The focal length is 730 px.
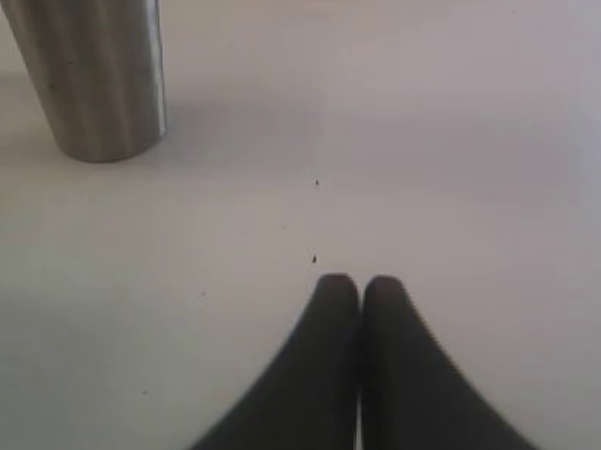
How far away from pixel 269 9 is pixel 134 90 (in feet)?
0.696

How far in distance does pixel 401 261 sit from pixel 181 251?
10.7cm

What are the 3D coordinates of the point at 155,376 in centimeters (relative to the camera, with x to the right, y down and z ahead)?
(-5.8, 6.0, 31.1)

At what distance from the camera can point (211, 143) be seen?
434 millimetres

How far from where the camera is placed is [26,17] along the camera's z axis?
35.4cm

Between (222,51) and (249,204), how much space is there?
0.176 metres

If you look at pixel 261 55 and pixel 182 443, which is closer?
pixel 182 443

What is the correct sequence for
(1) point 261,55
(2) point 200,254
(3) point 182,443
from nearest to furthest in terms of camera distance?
(3) point 182,443 < (2) point 200,254 < (1) point 261,55

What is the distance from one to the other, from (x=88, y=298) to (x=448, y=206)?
181 millimetres

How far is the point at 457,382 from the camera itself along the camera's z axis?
8.5 centimetres

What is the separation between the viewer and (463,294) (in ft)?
1.099

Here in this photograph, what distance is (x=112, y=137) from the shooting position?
410mm

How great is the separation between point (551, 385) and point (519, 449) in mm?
241

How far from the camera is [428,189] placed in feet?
1.290

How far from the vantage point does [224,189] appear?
1.312ft

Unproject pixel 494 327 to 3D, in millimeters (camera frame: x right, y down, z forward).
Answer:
(84, 44, 320)

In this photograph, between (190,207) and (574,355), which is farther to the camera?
(190,207)

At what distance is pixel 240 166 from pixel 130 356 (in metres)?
0.135

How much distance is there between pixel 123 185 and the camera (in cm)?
40.6

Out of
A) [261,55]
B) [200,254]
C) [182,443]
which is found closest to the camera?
[182,443]

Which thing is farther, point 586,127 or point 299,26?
point 299,26

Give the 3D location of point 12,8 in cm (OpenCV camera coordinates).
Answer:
(-13.7, -10.4, 35.5)

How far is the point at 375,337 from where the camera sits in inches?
3.83
